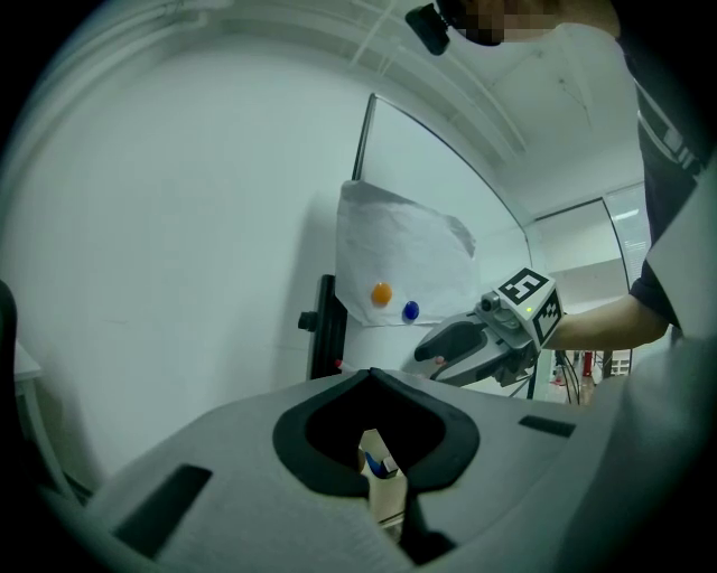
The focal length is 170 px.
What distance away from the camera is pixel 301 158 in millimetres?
562

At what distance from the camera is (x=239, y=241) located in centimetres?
42.9

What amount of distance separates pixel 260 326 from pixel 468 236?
1.858 ft

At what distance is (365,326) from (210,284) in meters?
0.455

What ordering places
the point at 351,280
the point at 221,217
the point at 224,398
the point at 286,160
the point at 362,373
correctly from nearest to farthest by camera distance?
the point at 362,373 < the point at 351,280 < the point at 224,398 < the point at 221,217 < the point at 286,160

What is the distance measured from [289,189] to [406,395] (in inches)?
26.07

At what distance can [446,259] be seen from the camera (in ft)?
0.996

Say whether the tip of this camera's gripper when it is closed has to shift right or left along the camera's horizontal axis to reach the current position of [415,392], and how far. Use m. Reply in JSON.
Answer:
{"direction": "right", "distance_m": 0.018}

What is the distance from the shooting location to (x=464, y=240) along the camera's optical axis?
1.053 ft

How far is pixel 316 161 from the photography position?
591 mm

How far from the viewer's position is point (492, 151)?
1.647 metres

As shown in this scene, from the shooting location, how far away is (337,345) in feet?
0.664

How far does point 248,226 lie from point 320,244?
0.240m

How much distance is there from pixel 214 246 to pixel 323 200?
397 millimetres

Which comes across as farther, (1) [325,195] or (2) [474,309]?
(1) [325,195]

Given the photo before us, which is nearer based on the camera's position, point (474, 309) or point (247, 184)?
point (474, 309)

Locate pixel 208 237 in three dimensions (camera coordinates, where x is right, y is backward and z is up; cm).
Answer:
(-45.3, -38.6, 14.3)

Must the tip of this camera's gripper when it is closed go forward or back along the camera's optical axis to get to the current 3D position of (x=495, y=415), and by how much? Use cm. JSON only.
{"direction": "back", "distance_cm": 6.7}

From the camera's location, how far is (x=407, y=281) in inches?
10.48

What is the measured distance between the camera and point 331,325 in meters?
0.196

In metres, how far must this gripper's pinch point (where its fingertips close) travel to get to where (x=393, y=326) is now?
0.143

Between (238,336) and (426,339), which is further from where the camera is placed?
(238,336)

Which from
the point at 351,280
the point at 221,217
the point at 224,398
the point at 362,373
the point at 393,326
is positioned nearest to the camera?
the point at 362,373

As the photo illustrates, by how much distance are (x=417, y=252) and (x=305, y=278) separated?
0.361m

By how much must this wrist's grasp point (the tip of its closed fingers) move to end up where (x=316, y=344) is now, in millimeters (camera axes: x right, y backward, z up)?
(-62, -77, -14)

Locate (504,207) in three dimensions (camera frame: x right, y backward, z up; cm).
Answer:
(74.9, -69.4, 41.8)

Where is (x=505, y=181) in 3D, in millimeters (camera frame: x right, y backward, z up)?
(1887, -1628, 1386)
